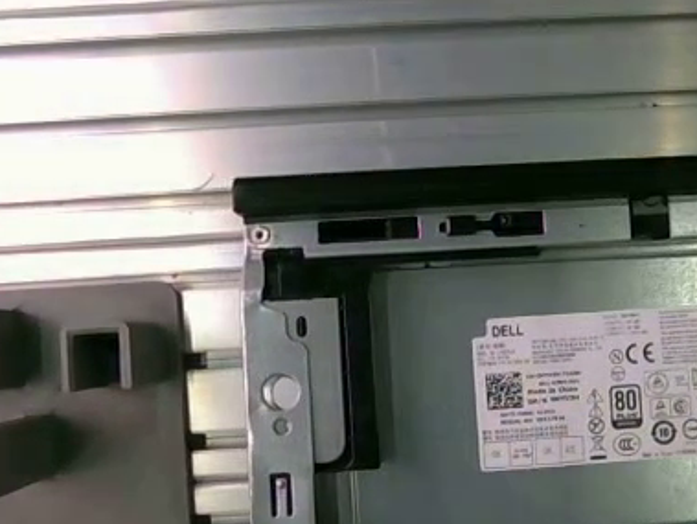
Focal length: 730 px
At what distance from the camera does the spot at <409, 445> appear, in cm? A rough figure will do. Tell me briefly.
The camera sees the spot at <409, 445> at a depth of 20 centimeters.
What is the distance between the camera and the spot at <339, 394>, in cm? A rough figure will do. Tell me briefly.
The spot at <339, 394> is at a depth of 19 centimeters.
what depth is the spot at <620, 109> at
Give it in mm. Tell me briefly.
The camera is separated from the spot at <620, 109> by 364 millimeters.
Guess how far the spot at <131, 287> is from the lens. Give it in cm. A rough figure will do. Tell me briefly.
Relative to the camera, the spot at <131, 287> sits at a depth of 37 centimeters.
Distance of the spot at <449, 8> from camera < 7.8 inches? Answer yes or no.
No.
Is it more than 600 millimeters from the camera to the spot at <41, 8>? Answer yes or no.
No.
